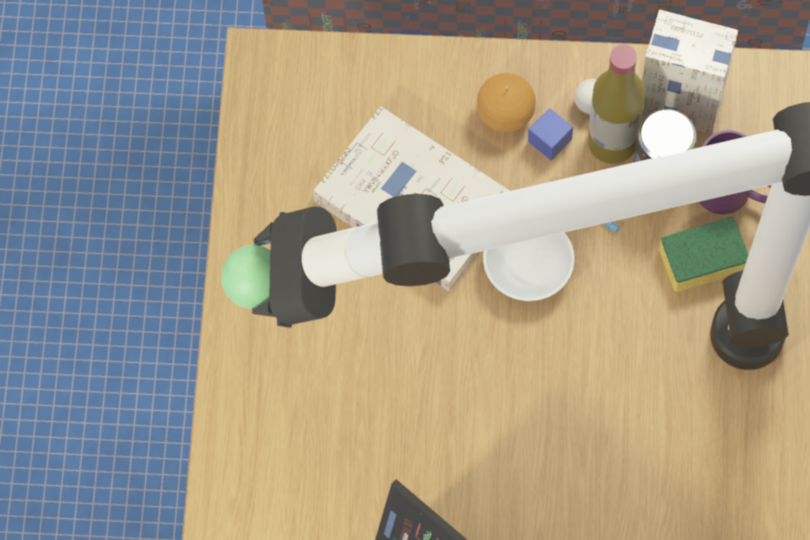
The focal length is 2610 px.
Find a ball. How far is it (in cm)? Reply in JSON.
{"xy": [247, 276], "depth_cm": 267.7}
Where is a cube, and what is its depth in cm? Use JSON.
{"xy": [550, 134], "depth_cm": 308.1}
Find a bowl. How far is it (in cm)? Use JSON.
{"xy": [531, 267], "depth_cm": 305.7}
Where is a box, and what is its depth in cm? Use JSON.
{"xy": [688, 68], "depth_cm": 297.7}
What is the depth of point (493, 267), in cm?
304.9
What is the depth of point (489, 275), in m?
3.030
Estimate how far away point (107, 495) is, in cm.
375.3
